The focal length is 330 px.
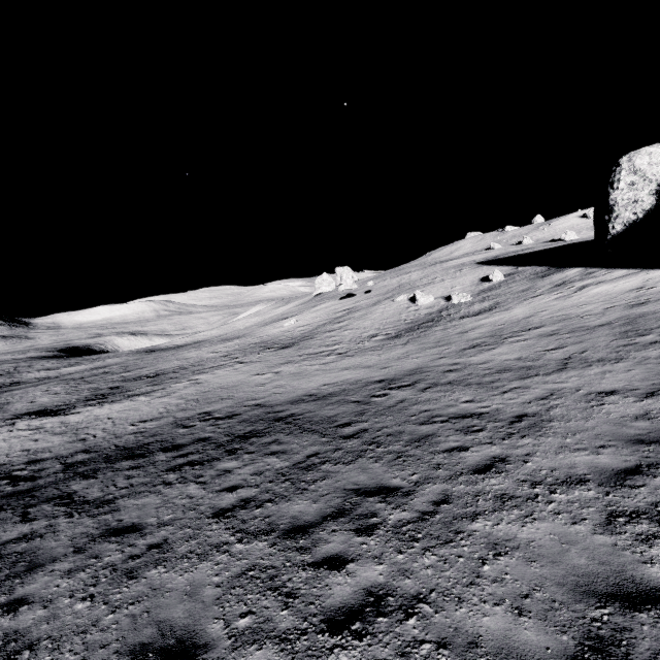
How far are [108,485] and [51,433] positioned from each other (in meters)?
12.7

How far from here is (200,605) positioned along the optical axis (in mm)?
5059

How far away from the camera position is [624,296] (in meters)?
16.7

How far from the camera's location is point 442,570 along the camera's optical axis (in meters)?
4.78

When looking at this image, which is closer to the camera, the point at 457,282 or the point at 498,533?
the point at 498,533

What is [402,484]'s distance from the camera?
23.2ft

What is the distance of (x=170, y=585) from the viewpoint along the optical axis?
18.4ft

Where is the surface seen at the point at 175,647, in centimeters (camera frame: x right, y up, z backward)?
(-209, -429, -447)

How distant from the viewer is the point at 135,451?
13234 millimetres

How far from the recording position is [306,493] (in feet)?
24.9

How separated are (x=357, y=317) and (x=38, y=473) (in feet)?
97.0

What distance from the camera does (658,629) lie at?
11.5ft

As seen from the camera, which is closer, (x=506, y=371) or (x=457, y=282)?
(x=506, y=371)

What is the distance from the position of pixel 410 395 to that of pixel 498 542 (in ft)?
24.5

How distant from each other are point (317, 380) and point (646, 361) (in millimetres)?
13409

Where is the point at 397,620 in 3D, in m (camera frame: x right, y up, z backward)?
(0.86, -3.69, -4.20)

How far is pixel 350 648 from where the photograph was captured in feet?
13.1

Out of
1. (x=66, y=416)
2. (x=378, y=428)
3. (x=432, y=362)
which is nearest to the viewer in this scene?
(x=378, y=428)

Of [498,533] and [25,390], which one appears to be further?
[25,390]

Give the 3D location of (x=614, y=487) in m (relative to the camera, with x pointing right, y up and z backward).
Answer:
(4.83, -2.68, -5.61)

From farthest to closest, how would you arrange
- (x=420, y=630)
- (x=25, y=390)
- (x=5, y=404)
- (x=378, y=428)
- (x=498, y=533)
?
(x=25, y=390) > (x=5, y=404) > (x=378, y=428) > (x=498, y=533) > (x=420, y=630)

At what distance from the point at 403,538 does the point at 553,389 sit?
7209 mm

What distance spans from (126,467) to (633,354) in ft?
57.8
